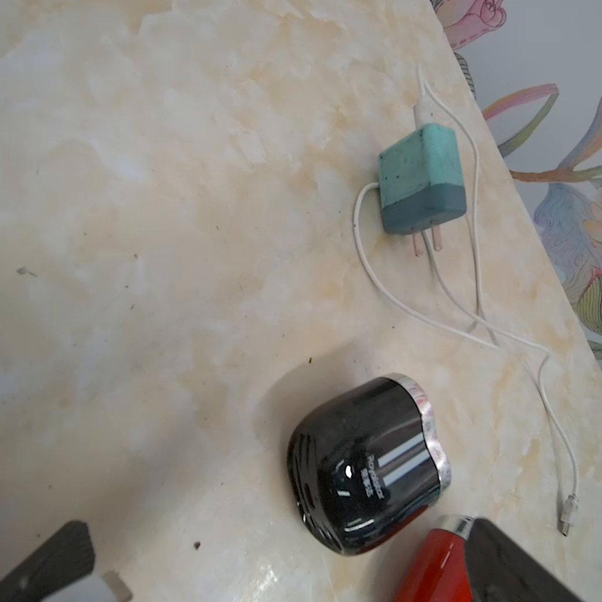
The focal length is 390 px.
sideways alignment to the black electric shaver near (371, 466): 3.4 cm to the right
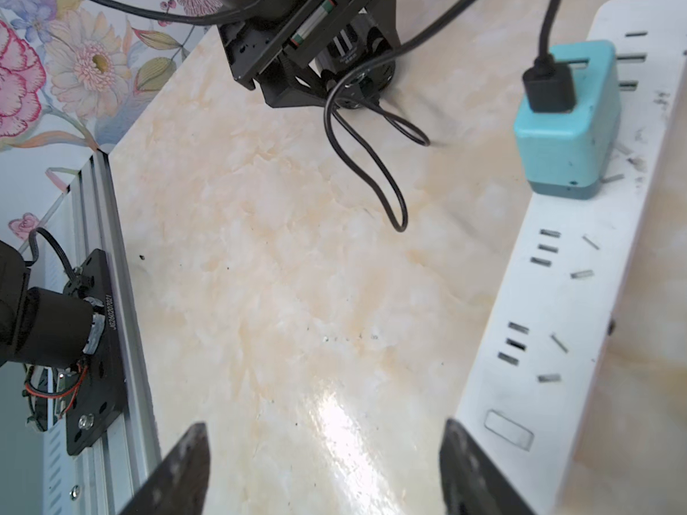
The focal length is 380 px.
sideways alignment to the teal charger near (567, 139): 8.6 cm to the right
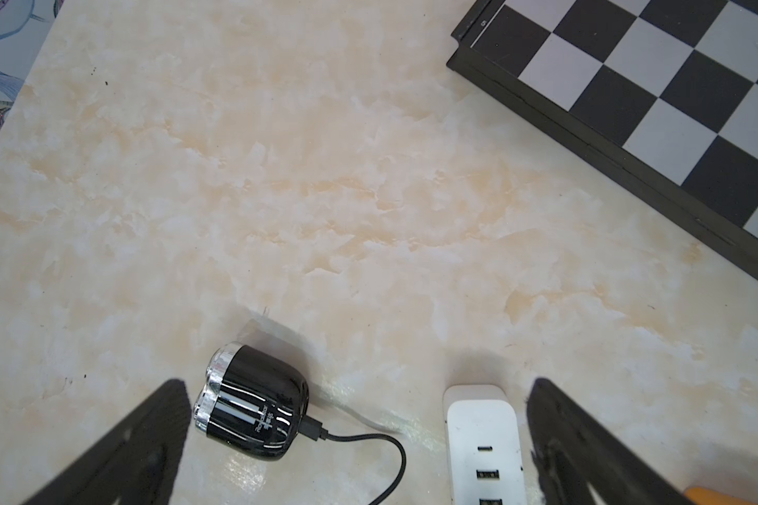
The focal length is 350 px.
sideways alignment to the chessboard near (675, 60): 18.8 cm to the right
